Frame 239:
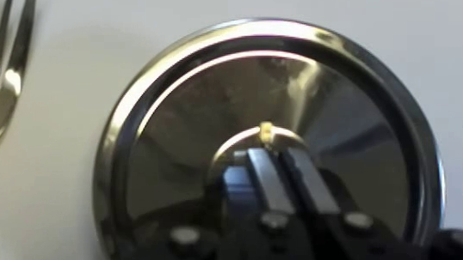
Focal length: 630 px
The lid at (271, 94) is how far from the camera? Roughly 7.6 inches from the viewpoint.
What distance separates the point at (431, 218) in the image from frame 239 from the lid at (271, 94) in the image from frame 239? 2.4 inches
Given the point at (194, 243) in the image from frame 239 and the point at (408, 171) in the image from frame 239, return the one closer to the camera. The closer one is the point at (194, 243) in the image from frame 239.
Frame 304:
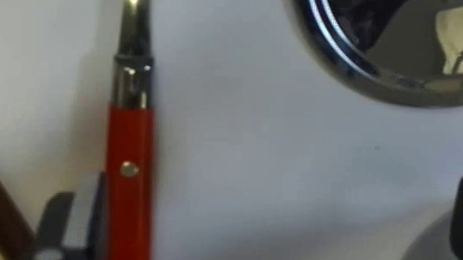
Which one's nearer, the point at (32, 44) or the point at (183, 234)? The nearer one is the point at (32, 44).
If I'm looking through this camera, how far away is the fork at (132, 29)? Its depth is about 7.5 inches.
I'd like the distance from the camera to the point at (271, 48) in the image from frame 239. Depth: 7.6 inches.
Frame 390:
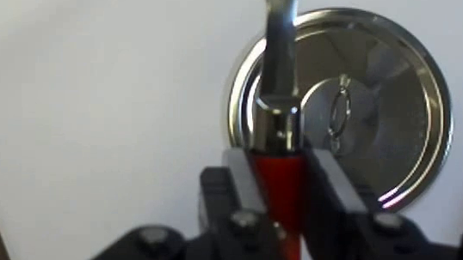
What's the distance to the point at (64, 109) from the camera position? Roughly 11.6 inches from the viewpoint.
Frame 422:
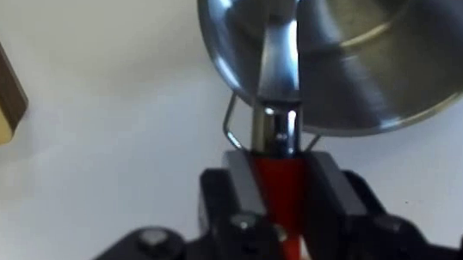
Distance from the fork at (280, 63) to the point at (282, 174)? Somewhere around 1.1 inches.
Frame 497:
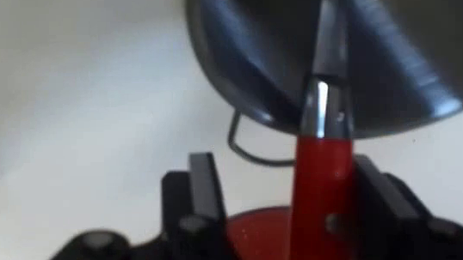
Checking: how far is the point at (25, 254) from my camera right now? It's about 11.4 inches away.
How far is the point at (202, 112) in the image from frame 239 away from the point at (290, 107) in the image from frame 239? They're about 1.1 inches apart.
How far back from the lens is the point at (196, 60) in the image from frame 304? Roughly 7.9 inches from the viewpoint.
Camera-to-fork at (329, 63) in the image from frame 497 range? 6.4 inches, roughly.
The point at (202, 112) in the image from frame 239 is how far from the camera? Somewhere near 7.6 inches.
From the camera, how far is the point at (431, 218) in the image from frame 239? Roughly 7.9 inches.
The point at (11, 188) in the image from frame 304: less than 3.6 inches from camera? No.
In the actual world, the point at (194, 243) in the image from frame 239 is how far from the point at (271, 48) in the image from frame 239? About 3.5 inches.
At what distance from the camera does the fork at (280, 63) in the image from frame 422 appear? Depth: 6.6 inches.
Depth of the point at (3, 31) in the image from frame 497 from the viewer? It's roughly 7.9 inches from the lens.
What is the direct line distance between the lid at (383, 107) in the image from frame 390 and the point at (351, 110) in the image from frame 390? About 0.6 inches.
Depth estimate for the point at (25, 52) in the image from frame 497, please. Around 8.2 inches.
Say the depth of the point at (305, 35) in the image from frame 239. The depth is 7.7 inches.
